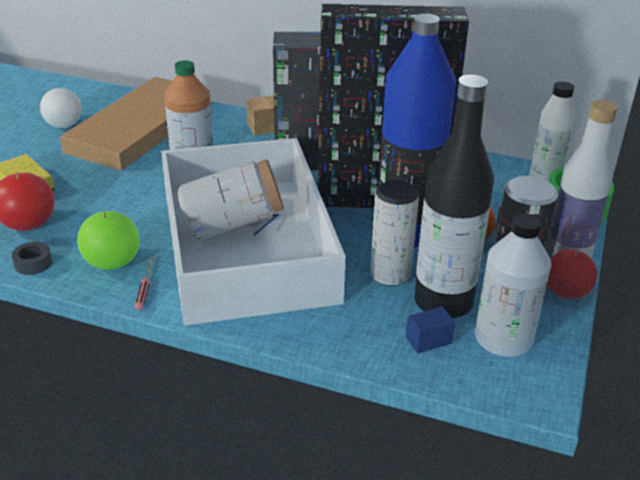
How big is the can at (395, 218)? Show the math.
Physical size ≈ 13.9 cm
Endpoints: (391, 285), (398, 180)
Apparent size = √((398 − 391)² + (285 − 180)²) = 105 px
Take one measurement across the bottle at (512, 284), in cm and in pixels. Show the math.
Physical size ≈ 6.7 cm
Endpoints: (484, 279), (544, 290)
Apparent size = √((544 − 484)² + (290 − 279)²) = 61 px
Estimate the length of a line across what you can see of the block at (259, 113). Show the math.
Physical size ≈ 6.3 cm
Endpoints: (259, 97), (261, 134)
Apparent size = √((261 − 259)² + (134 − 97)²) = 37 px
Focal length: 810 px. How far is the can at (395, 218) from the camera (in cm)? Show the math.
Depth = focal length × physical size ÷ apparent size = 810 × 13.9 ÷ 105 = 107.2 cm
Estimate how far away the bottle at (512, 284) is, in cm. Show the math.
Depth = focal length × physical size ÷ apparent size = 810 × 6.7 ÷ 61 = 89.0 cm
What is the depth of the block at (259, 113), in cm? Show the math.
Depth = focal length × physical size ÷ apparent size = 810 × 6.3 ÷ 37 = 137.9 cm
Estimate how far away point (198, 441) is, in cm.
165.5
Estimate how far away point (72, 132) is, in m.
1.314
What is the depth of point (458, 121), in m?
0.881
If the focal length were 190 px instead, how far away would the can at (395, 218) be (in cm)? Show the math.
Depth = focal length × physical size ÷ apparent size = 190 × 13.9 ÷ 105 = 25.2 cm
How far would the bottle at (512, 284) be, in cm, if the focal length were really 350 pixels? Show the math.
Depth = focal length × physical size ÷ apparent size = 350 × 6.7 ÷ 61 = 38.4 cm
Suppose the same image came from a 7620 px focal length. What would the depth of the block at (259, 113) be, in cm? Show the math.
Depth = focal length × physical size ÷ apparent size = 7620 × 6.3 ÷ 37 = 1297.5 cm
